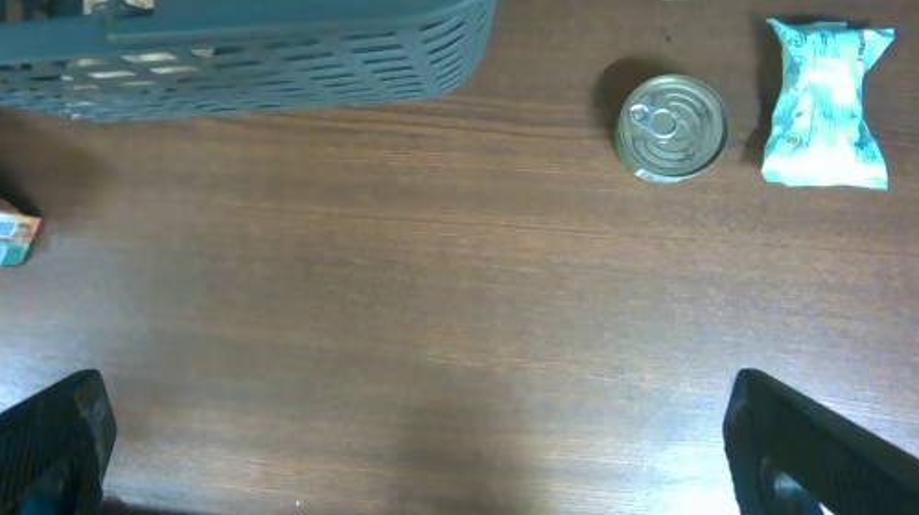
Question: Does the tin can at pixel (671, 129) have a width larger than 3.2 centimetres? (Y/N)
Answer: Y.

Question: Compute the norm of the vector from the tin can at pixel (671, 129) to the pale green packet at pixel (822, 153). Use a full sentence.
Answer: A straight line from the tin can at pixel (671, 129) to the pale green packet at pixel (822, 153) would be 10.3 centimetres long.

